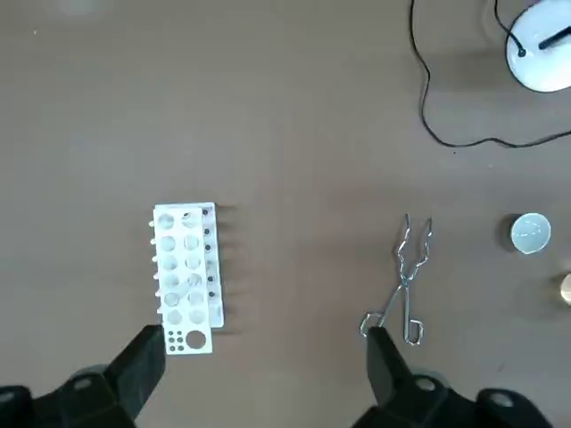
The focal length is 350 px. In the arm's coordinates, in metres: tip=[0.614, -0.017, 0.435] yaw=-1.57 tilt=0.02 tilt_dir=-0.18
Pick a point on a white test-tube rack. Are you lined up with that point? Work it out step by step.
White test-tube rack: pixel (184, 277)
Where the gripper would land: (285, 222)
Gap right in the picture ≈ -0.146 m
Gap up in the picture ≈ -0.071 m
Picture right, in the arm's axes = (cos(yaw), sin(yaw)) = (cos(-1.57), sin(-1.57)) = (0.001, -1.000)
Picture up, in the arm's axes = (-sin(yaw), cos(yaw)) = (1.000, 0.001)
Move = gap right × picture right + gap up × picture up = -0.146 × (0.001, -1.000) + (-0.071) × (1.000, 0.001) = (-0.071, 0.146) m
Goal = tip + move = (0.614, -0.017) + (-0.071, 0.146) = (0.543, 0.129) m
Distance to move = √((-0.071)² + 0.146²) = 0.162 m
Lined up (within 0.02 m)? 0.162 ≥ 0.02, so no
